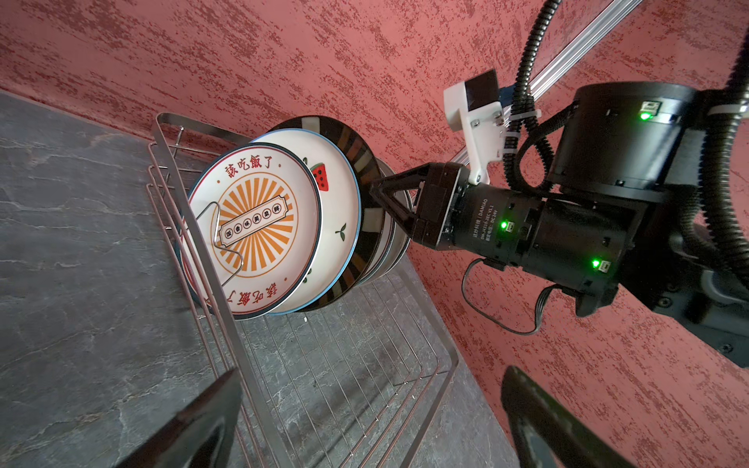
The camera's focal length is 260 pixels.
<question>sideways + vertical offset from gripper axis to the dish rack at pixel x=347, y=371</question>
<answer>Left 3.3 cm, down 26.1 cm</answer>
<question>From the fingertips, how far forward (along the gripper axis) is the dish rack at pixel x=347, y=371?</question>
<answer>20.3 cm</answer>
